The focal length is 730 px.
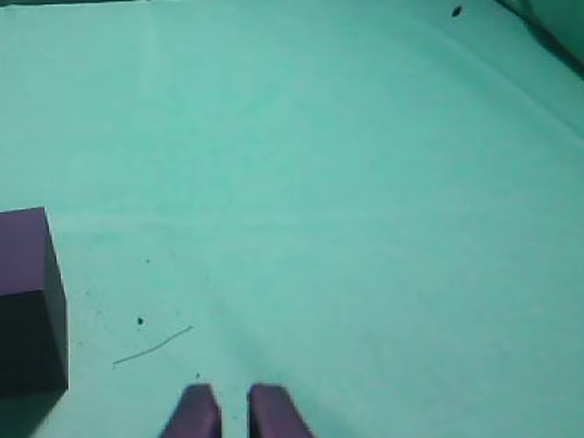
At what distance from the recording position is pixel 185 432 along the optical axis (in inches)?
3.74

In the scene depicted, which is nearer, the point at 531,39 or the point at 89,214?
the point at 89,214

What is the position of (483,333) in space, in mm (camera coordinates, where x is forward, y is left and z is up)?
(331, -84, -51)

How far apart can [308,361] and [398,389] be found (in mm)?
39

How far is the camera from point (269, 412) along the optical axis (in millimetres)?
102

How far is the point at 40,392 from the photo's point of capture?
0.973 feet

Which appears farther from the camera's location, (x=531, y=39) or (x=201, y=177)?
(x=531, y=39)

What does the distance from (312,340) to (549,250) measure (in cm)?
13.6

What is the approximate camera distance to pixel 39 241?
29.0 centimetres

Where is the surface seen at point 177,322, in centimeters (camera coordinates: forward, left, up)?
(33.2, 5.3, -4.8)

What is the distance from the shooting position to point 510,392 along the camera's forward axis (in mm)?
304

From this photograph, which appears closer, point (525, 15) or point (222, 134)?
point (222, 134)

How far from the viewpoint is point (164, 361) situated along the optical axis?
12.31 inches

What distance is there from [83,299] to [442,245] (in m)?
0.182

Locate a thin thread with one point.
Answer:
(155, 348)

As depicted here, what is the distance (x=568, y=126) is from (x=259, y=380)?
0.283m

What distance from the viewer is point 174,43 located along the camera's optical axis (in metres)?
0.586

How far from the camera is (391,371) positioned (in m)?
0.311
